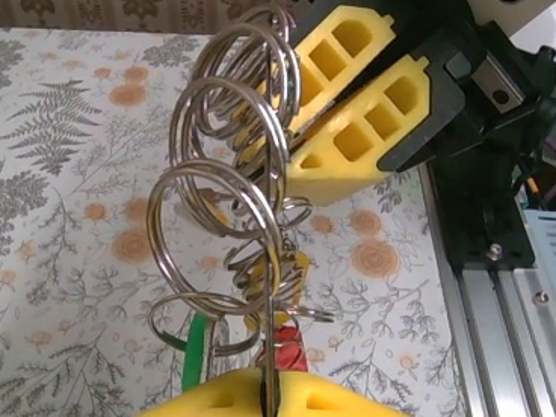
Input: Estimate the distance from the camera to the point at (24, 73). Answer in centimeters. A rough figure will do. Format: JSON
Output: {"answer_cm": 67}
Input: Tell me whether the point at (488, 213) is closer to the camera than the point at (496, 404). Format: JSON
Output: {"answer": false}
Input: Compare the depth of the point at (540, 343) and the point at (88, 133). Which is farther? Format: JSON
Output: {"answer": "point at (88, 133)"}
Input: please estimate depth for the point at (195, 251)
Answer in centimeters. A rough figure will do. Format: JSON
Output: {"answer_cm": 50}
Input: need distance the point at (540, 343) to the point at (496, 404)
Answer in centimeters. A rough figure will do. Format: JSON
Output: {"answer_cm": 7}
Input: Kindly provide the distance between the point at (114, 254) and the point at (488, 213). Answer in centimeters. A rough figure will do. Format: JSON
Output: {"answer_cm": 32}
